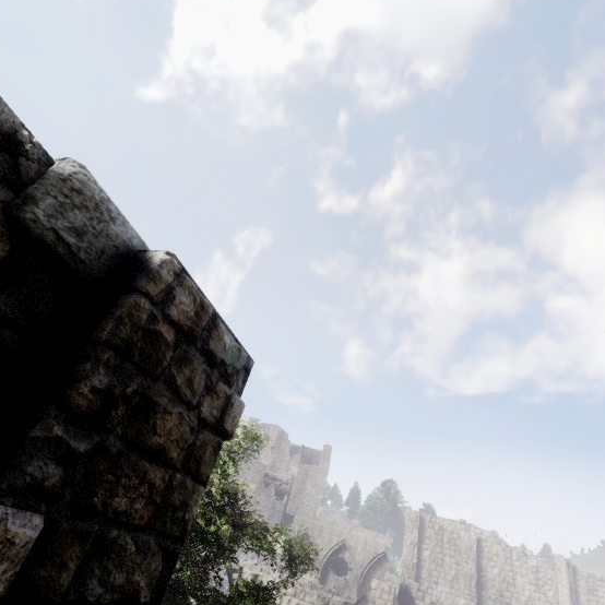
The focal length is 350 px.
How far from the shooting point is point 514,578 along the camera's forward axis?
94.5ft

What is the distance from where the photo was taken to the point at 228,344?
2596 mm

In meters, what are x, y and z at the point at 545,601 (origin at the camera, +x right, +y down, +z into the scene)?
(19.97, 24.64, 27.37)

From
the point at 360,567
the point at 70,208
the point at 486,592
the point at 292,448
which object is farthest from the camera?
the point at 292,448

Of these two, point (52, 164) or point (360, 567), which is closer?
point (52, 164)

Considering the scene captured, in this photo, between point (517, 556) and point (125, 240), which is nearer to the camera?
point (125, 240)

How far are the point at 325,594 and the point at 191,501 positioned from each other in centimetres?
1958

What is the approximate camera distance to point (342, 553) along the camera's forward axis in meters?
33.7

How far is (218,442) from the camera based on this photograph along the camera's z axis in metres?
2.49

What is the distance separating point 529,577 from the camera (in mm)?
28586

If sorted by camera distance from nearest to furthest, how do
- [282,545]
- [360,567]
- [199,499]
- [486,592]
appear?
1. [199,499]
2. [282,545]
3. [486,592]
4. [360,567]

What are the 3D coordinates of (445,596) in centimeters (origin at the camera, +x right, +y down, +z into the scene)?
(1256, 2604, 2946)

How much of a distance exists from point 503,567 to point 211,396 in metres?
39.8

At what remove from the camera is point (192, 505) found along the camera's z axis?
87.9 inches

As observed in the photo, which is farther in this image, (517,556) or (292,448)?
(292,448)

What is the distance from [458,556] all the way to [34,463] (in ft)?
132

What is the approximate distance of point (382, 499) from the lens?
68.0 metres

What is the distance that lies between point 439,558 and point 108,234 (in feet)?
133

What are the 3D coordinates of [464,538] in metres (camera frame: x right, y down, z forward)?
(15.06, 22.06, 31.27)

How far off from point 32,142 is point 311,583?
23.3 metres

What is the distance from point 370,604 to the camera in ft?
62.7

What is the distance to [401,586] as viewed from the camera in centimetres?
2315

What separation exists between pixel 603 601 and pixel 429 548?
18.1 meters
